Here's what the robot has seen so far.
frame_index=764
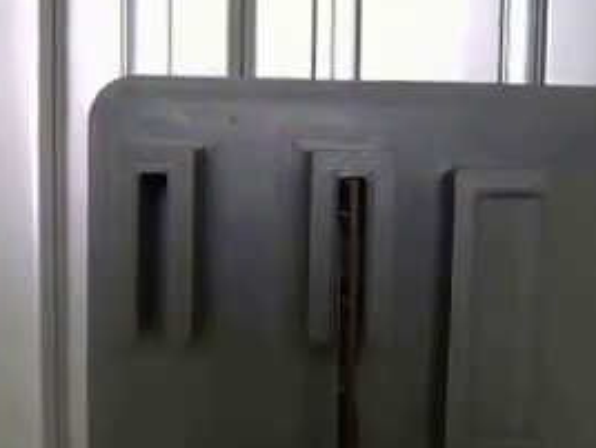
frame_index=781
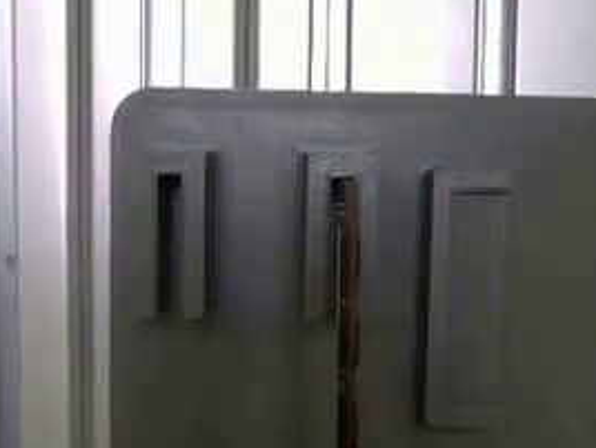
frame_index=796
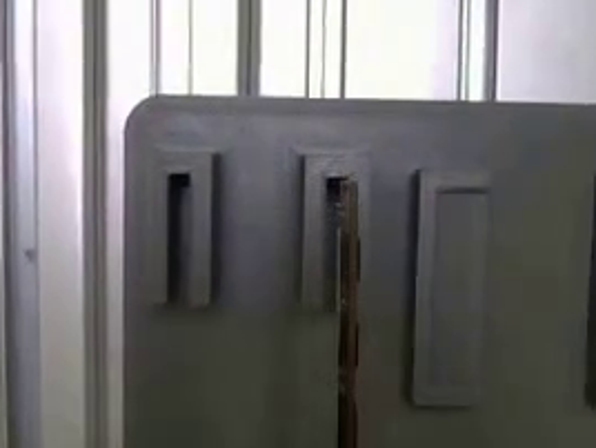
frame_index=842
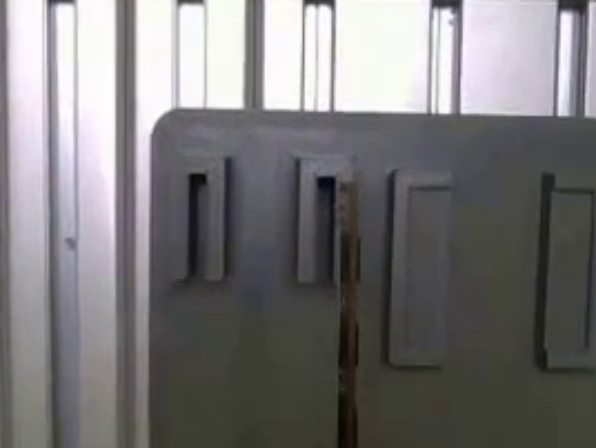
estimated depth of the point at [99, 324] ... 27 cm.
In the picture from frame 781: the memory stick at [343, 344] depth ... 19 cm.
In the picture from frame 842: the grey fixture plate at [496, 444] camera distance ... 27 cm.
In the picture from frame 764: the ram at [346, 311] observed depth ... 17 cm.
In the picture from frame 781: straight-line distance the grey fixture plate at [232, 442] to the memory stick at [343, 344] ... 4 cm.
